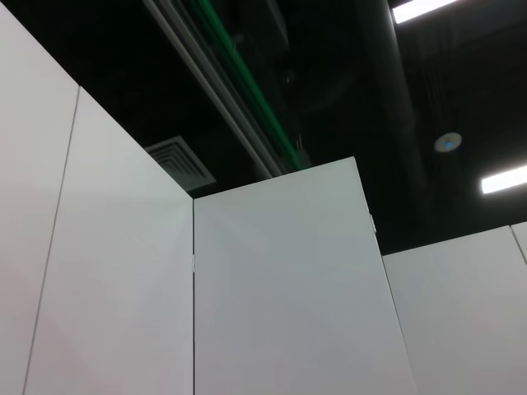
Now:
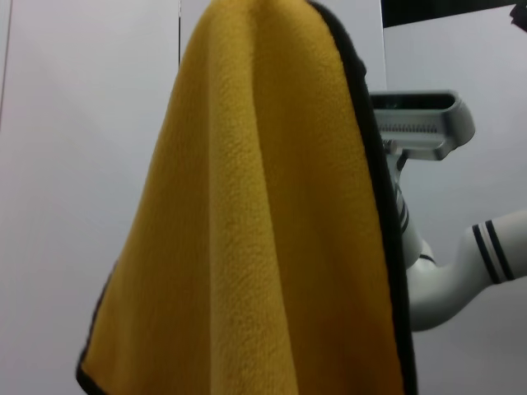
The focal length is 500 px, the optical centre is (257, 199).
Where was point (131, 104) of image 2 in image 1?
[145, 368]
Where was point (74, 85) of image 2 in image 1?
[91, 361]
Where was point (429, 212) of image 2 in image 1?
out of view
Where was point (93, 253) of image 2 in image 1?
out of view
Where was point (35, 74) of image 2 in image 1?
[55, 357]
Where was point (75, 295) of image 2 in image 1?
out of view
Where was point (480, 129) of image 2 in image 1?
[500, 354]
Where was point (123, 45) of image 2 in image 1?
[140, 309]
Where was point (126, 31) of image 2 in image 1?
[143, 295]
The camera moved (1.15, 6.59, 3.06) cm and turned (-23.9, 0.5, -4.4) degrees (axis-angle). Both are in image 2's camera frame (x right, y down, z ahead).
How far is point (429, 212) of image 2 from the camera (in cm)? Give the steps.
Match in image 1: out of view, so can't triangulate
Depth ≈ 128.1 cm
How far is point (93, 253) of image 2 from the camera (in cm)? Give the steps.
Match in image 1: out of view, so can't triangulate
Depth ≈ 72.9 cm
